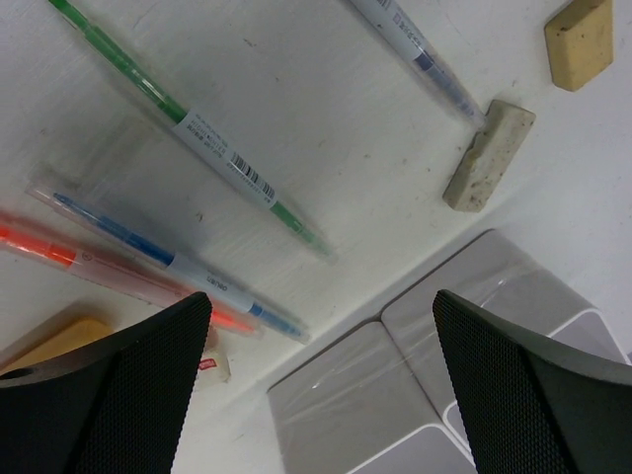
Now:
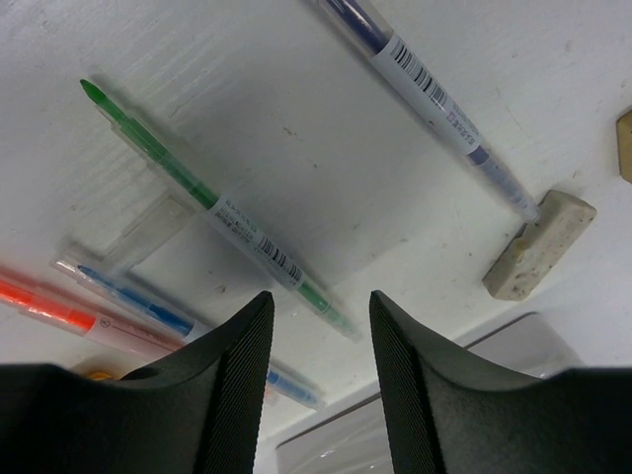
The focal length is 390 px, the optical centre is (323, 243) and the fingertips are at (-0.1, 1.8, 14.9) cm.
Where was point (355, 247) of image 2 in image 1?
[322, 165]
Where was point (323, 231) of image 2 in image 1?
[290, 149]
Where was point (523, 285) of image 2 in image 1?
[479, 195]
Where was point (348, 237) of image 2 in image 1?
[314, 155]
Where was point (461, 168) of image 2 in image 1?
[411, 77]
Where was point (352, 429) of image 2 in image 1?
[336, 360]
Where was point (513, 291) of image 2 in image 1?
[471, 201]
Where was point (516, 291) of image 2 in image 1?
[474, 201]
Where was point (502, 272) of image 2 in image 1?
[459, 184]
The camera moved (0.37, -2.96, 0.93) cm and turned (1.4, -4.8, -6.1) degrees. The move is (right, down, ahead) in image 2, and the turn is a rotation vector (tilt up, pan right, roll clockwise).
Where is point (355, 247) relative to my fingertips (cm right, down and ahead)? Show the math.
Match in image 1: (322, 165)
Lens distortion: small
With the camera's turn undone = (322, 165) rotated by (-1.4, 4.8, 6.1) degrees = (362, 177)
Disparity in y = 177 - 247 = -70 px
Pixels from centre = 177 - 243 = -66 px
Depth = (focal length · move down - pixels from centre · move ahead) / disparity = (390 · (-2.96) - (-66) · 0.93) / (-70) = (-1154.4 - (-61.38)) / (-70) = -1093.02 / (-70) = 15.6 cm
Right of the camera = (x - centre x) · depth / focal length = (355 - 323) · 15.6 / 390 = 1.3 cm
Down from the camera = (y - centre y) · depth / focal length = (247 - 243) · 15.6 / 390 = 0.2 cm
From the fingertips = (right, down, depth) - fingertips = (1.3, 0.2, 15.6) - (-0.1, 1.8, 14.9) = (1.4, -1.6, 0.7) cm
Would the fingertips close on that exact spot? no
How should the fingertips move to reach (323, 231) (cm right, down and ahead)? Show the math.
Match in image 1: (290, 149)
Lens distortion: small
With the camera's turn undone = (290, 149) rotated by (-1.4, 4.8, 6.1) degrees = (332, 158)
Disparity in y = 158 - 231 = -73 px
Pixels from centre = 158 - 243 = -85 px
Depth = (focal length · move down - pixels from centre · move ahead) / disparity = (390 · (-2.96) - (-85) · 0.93) / (-73) = (-1154.4 - (-79.05)) / (-73) = -1075.35 / (-73) = 14.7 cm
Right of the camera = (x - centre x) · depth / focal length = (323 - 323) · 14.7 / 390 = 0.0 cm
Down from the camera = (y - centre y) · depth / focal length = (231 - 243) · 14.7 / 390 = -0.5 cm
From the fingertips = (right, down, depth) - fingertips = (0.0, -0.5, 14.7) - (-0.1, 1.8, 14.9) = (0.1, -2.3, -0.2) cm
Would the fingertips close on that exact spot? no
